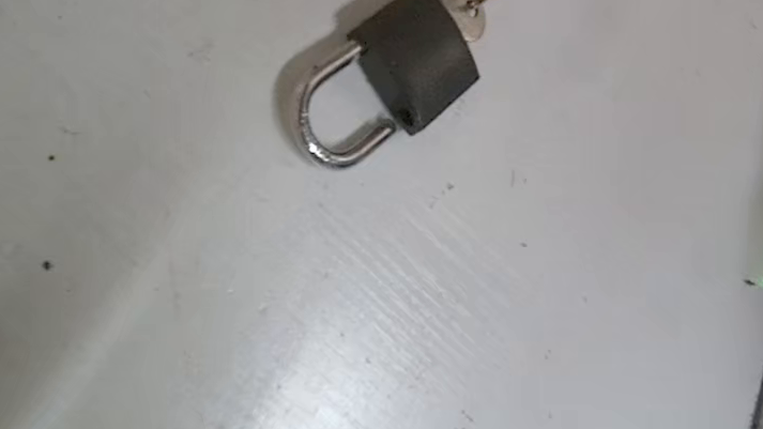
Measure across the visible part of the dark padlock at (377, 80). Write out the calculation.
Physical size: about 3.0 cm
Opposite edges: (348, 39), (414, 132)
Apparent size = sqrt((414 - 348)^2 + (132 - 39)^2) = 114 px
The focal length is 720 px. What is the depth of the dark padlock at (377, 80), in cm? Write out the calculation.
Depth = focal length * physical size / apparent size = 720 * 3.0 / 114 = 18.9 cm
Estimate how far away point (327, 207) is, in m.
0.187
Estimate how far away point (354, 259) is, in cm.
19.0
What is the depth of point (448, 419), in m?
0.202
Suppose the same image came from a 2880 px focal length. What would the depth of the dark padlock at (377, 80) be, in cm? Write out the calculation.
Depth = focal length * physical size / apparent size = 2880 * 3.0 / 114 = 75.8 cm
